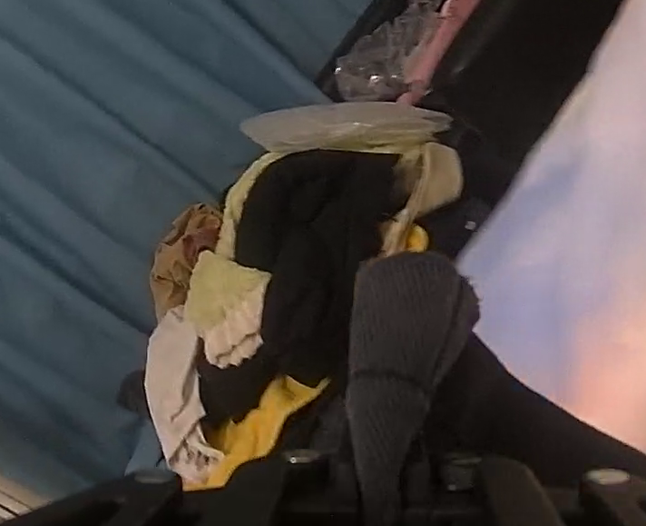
Say the depth of the surface at (440, 220). Give it in m. Roughly is fine. Tell me briefly. Depth: 1.0 m.
Answer this for the image: the surface at (408, 99) closer to the camera than the surface at (505, 207)? no
So how far away from us is the surface at (34, 214) in this picture? Give it in m. Roughly is fine. Tell me briefly. It's roughly 1.3 m from the lens.
How far is the surface at (53, 181) from me, looking through this camera? Give it in m. Roughly is fine. Tell me briefly. Estimated at 1.3 m.
How much distance separates the camera from the surface at (246, 408)? Give it in m. Roughly is fine. Tell me briefly. The camera is 1.1 m from the surface at (246, 408).
